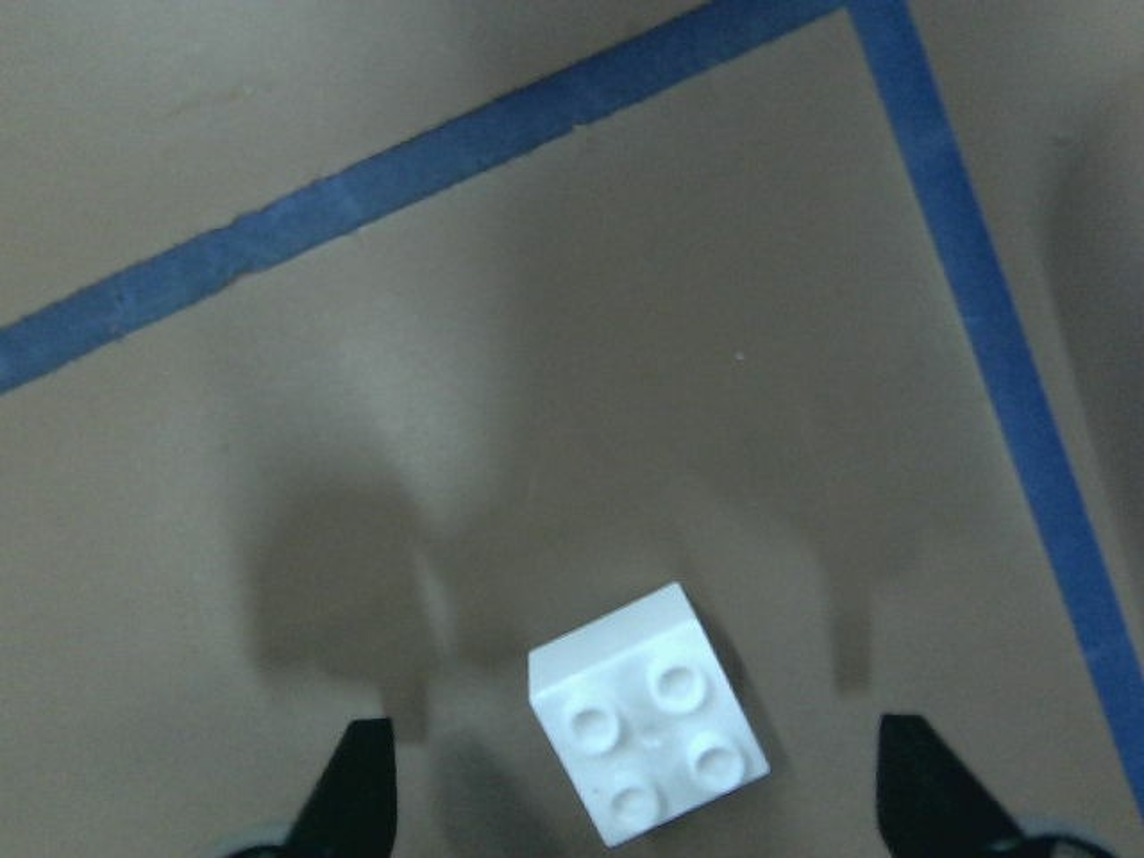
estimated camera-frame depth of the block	14.6 cm
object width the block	3.2 cm
